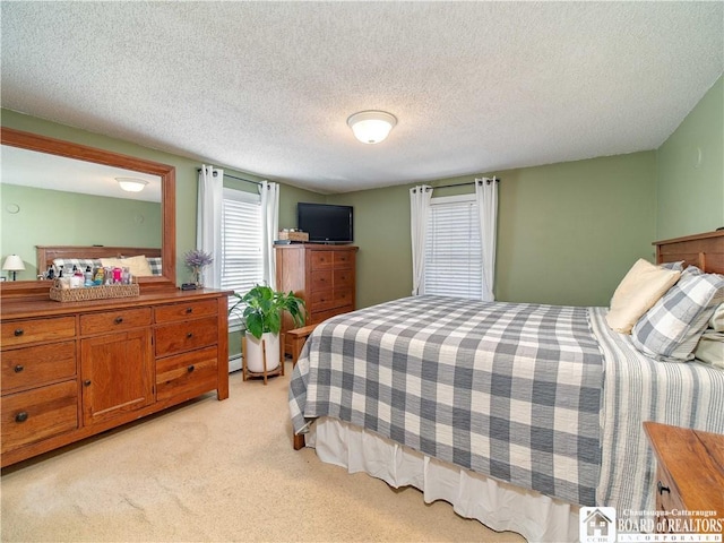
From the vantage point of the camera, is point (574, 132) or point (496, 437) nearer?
point (496, 437)

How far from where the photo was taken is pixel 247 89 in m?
1.94

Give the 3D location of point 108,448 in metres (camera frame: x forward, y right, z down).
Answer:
(2.14, -1.75, 1.22)

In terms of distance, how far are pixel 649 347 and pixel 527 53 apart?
5.03 ft

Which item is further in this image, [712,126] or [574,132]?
[574,132]

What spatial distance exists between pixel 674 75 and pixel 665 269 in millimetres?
1111

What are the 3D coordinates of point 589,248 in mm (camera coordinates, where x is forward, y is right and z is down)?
(3326, 2435, -248)

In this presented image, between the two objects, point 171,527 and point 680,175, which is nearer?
point 171,527

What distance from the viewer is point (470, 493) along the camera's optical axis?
1.58 metres

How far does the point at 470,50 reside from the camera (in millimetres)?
1555

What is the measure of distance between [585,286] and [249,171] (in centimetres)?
403

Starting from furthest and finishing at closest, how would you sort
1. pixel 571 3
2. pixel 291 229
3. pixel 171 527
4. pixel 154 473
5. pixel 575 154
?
pixel 291 229 → pixel 575 154 → pixel 154 473 → pixel 171 527 → pixel 571 3

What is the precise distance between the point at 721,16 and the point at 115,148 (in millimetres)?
3959

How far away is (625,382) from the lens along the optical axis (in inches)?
50.1

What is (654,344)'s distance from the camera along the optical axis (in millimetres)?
1382

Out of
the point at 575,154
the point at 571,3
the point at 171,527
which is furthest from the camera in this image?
the point at 575,154

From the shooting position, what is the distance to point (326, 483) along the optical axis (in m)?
1.82

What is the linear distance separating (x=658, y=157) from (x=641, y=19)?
89.0 inches

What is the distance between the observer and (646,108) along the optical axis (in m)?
2.17

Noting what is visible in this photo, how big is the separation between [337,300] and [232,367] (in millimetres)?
1578

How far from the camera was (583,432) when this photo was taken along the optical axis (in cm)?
131

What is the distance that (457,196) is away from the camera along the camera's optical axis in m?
4.00

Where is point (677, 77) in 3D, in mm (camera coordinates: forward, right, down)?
(1799, 1820, -1121)
